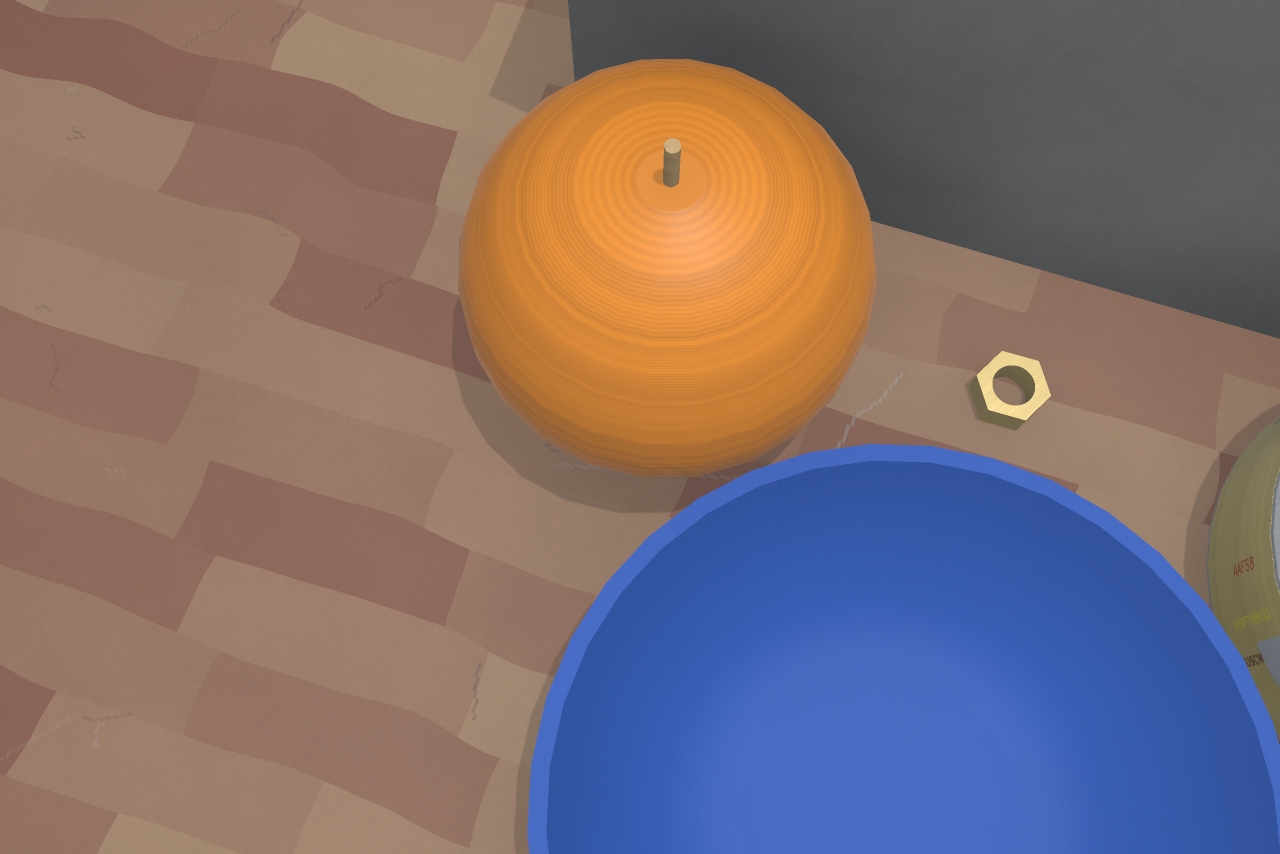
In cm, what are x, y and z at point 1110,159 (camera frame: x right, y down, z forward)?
(8.2, -4.6, 22.3)

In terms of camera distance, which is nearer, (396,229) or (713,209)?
(713,209)

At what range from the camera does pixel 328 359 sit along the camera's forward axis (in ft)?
0.85

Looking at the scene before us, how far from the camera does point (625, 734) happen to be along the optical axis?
222mm

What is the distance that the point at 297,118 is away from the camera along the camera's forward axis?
27.6cm

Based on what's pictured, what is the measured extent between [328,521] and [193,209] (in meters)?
0.07

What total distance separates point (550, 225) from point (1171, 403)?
13.6cm

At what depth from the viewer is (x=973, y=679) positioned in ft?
0.78

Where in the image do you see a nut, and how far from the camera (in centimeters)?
(1017,372), 25.5 centimeters

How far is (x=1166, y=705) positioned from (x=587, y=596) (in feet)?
0.34

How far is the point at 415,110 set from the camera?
277 millimetres

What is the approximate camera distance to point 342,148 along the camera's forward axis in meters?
0.27

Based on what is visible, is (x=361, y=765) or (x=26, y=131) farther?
(x=26, y=131)

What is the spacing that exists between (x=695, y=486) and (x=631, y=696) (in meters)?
0.05

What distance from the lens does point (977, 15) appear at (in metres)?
0.20

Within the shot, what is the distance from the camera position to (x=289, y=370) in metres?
0.26

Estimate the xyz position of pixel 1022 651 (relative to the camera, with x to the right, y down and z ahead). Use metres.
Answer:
(0.070, 0.041, 0.234)

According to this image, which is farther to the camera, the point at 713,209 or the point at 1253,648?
the point at 1253,648
